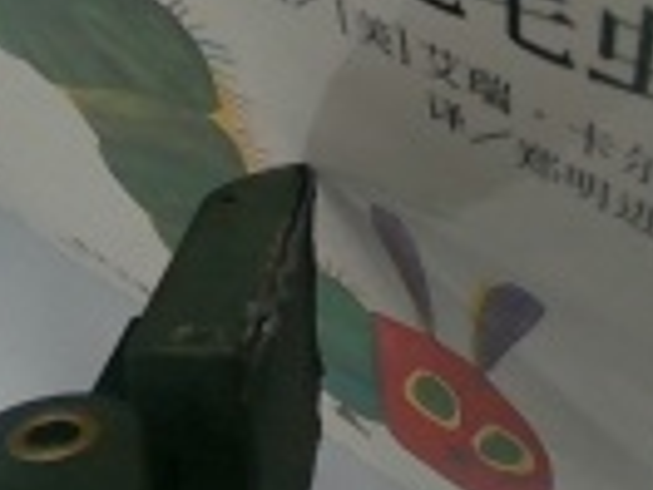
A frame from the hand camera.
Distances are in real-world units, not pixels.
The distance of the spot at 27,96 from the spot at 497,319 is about 10.0 centimetres.
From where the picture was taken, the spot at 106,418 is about 7.3 centimetres away.
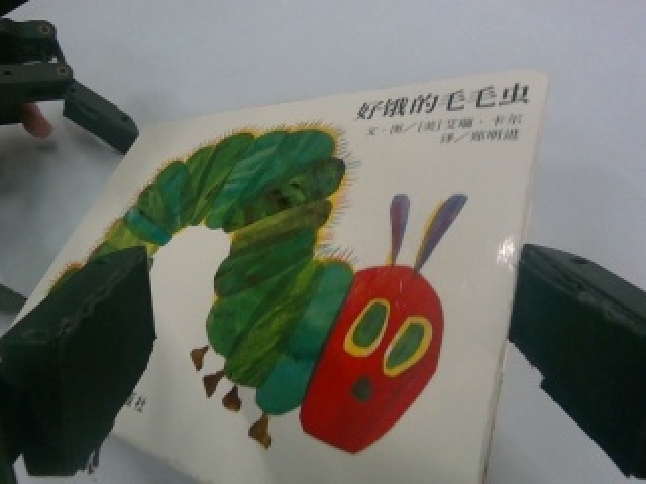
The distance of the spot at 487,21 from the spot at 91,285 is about 23.6 centimetres.
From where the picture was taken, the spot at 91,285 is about 7.4 centimetres away.
